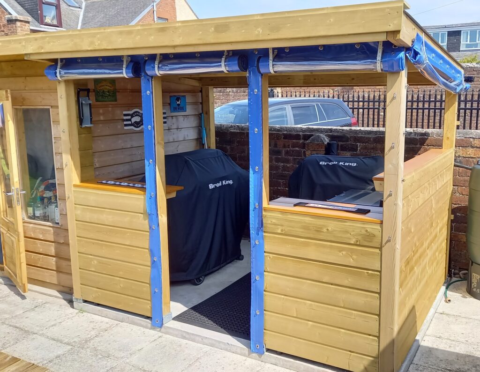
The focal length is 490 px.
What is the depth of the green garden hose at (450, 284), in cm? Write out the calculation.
Edges: (463, 278), (446, 302)
Actual size ≈ 34.3 cm
Size in the image = √((463 - 446)² + (302 - 278)²) = 29 px
Distance = focal length × actual size / size in the image = 490 × 34.3 / 29 = 579.6 cm
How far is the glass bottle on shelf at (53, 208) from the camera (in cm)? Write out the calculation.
Edges: (52, 196), (54, 223)
Actual size ≈ 31.7 cm
Size in the image = √((54 - 52)² + (223 - 196)²) = 27 px
Distance = focal length × actual size / size in the image = 490 × 31.7 / 27 = 575.3 cm
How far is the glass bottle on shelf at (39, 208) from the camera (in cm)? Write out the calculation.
Edges: (38, 196), (38, 220)
Actual size ≈ 27.7 cm
Size in the image = 220 - 196 = 24 px
Distance = focal length × actual size / size in the image = 490 × 27.7 / 24 = 565.5 cm
